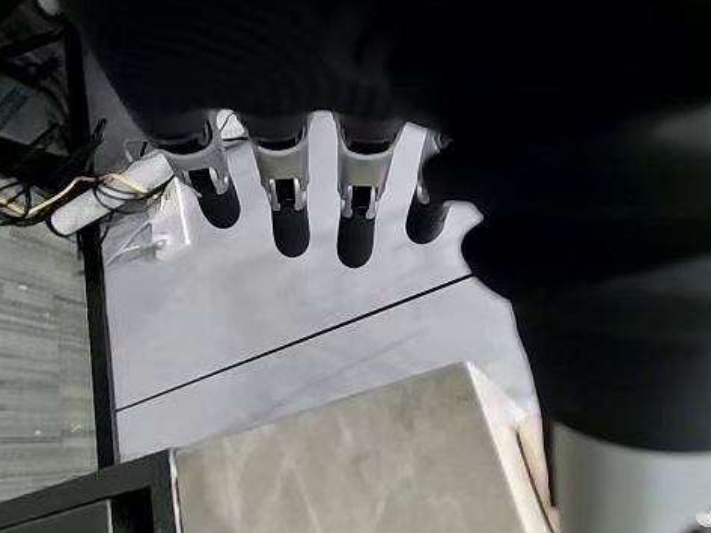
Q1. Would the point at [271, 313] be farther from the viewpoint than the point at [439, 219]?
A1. Yes

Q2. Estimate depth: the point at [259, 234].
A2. 78.8 cm

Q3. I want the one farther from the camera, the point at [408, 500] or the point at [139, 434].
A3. The point at [139, 434]

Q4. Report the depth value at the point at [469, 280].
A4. 65.3 cm

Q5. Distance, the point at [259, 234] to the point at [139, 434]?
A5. 39.1 cm

